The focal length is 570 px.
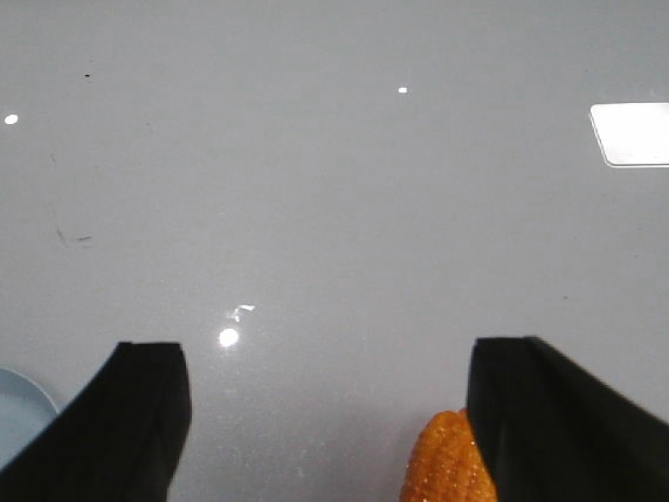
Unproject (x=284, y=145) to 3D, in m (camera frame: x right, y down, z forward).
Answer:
(-0.043, -0.091, 0.495)

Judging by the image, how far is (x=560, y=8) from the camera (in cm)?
59.8

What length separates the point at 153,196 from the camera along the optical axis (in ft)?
1.531

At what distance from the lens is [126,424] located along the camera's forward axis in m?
0.087

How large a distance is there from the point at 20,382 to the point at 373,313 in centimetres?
22.9

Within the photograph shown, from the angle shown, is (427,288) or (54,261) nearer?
(427,288)

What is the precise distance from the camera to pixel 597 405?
8.9 cm

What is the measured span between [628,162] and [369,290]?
23.5 cm

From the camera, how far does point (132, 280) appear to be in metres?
0.416

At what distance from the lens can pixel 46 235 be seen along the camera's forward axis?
44.7cm

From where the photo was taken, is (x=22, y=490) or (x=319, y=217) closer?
(x=22, y=490)

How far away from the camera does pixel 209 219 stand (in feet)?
1.471

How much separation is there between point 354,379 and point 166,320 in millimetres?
136

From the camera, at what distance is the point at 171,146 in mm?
503

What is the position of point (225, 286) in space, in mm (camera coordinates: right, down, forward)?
(-78, 25, 409)

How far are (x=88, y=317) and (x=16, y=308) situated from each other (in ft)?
0.183

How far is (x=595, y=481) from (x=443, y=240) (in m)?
0.347

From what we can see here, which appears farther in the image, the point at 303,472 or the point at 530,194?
the point at 530,194

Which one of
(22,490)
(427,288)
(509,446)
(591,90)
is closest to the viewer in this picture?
(22,490)

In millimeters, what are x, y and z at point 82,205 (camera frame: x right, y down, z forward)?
(-206, -37, 465)

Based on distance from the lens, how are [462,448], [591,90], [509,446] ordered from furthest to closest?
[591,90], [462,448], [509,446]

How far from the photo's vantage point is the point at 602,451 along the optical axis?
8.2 cm

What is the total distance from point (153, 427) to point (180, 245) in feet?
1.167
